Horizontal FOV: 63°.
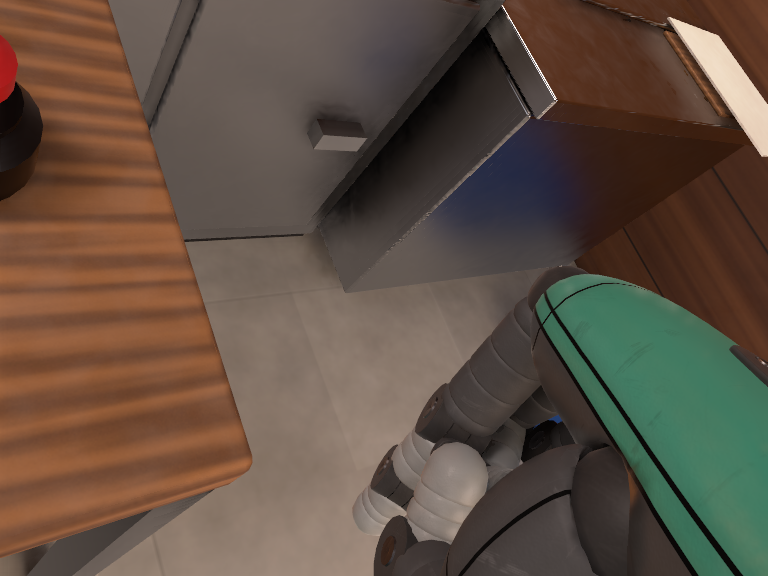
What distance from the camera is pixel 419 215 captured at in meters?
1.338

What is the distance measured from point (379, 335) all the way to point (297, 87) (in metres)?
0.827

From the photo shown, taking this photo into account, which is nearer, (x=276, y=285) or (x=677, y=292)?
(x=276, y=285)

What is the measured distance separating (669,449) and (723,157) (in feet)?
6.357

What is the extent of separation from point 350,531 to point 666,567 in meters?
1.410

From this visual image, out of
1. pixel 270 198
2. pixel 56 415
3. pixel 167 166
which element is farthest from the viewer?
pixel 270 198

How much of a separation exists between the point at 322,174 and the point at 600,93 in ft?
1.865

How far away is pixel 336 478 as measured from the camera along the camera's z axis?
1.431 m

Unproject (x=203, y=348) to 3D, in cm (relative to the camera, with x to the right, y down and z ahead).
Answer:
(-13.6, 4.6, 47.0)

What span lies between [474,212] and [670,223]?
1059 millimetres

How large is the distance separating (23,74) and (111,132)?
7.8 centimetres

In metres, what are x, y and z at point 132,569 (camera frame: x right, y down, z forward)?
(-0.455, 0.509, 1.126)

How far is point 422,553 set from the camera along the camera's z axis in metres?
0.138

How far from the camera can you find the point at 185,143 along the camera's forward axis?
3.472ft

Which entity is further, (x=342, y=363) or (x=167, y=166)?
(x=342, y=363)

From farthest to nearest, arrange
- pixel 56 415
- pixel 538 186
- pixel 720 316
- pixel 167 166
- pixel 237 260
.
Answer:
pixel 720 316 > pixel 237 260 > pixel 538 186 > pixel 167 166 > pixel 56 415

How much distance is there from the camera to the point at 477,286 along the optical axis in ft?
6.683

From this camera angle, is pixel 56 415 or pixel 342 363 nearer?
pixel 56 415

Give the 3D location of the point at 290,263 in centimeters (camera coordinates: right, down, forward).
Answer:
(-25.0, -6.5, 166.2)

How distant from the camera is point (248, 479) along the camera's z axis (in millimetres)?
1320

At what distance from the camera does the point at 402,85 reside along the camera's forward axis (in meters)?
1.144

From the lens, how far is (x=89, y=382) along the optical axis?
0.414 meters

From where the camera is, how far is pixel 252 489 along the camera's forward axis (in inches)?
51.73
